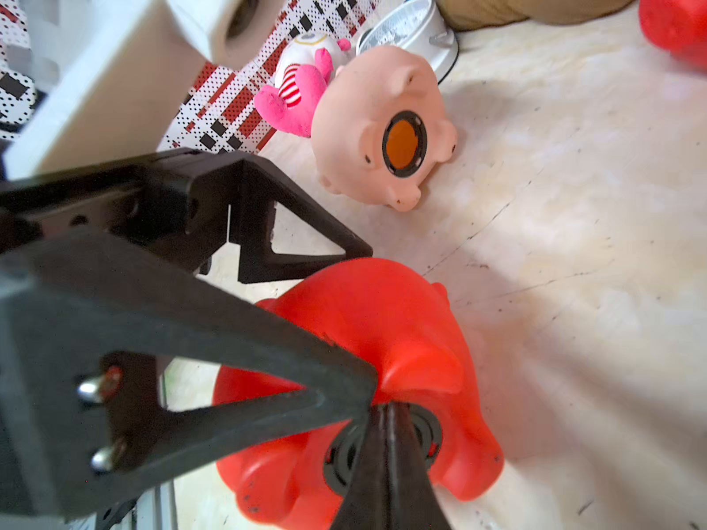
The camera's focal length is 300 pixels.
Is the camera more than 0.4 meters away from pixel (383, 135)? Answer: No.
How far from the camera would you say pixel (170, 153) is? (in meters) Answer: Somewhere near 0.130 meters.
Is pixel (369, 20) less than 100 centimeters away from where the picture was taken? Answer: Yes.
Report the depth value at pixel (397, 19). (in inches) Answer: Pixel (397, 19) sits about 13.7 inches away.
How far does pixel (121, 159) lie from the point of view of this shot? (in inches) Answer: The camera is 4.3 inches from pixel (121, 159).
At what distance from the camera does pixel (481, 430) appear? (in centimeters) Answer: It's about 11.3 centimeters away.
